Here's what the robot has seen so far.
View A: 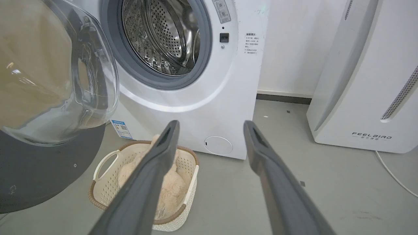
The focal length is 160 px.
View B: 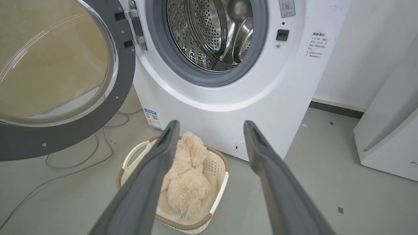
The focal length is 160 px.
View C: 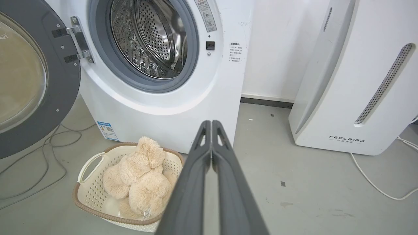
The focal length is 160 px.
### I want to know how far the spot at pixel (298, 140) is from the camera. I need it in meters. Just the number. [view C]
0.746

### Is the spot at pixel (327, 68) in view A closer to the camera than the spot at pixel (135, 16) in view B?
No

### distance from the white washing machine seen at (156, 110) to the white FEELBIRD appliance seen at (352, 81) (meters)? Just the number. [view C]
0.681

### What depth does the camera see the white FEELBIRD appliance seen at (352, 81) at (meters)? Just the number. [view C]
0.517

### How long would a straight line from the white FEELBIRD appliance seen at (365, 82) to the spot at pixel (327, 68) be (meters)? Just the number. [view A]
0.179

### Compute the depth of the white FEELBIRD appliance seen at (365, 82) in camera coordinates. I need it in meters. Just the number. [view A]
0.493

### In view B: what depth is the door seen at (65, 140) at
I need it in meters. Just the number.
0.408

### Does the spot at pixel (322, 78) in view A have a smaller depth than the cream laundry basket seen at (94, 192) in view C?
No

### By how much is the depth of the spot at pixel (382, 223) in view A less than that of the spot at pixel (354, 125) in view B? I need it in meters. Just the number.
0.325

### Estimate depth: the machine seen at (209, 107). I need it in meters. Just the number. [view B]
0.544

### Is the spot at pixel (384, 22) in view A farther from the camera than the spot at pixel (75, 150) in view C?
No

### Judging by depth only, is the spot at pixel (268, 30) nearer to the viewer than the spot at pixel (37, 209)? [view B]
Yes

